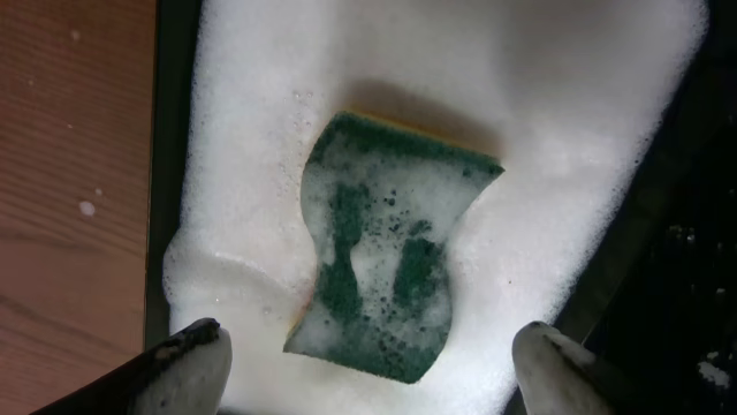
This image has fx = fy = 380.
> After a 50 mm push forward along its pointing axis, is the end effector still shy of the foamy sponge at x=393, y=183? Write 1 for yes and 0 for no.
1
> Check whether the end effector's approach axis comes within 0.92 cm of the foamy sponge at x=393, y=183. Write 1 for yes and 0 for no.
0
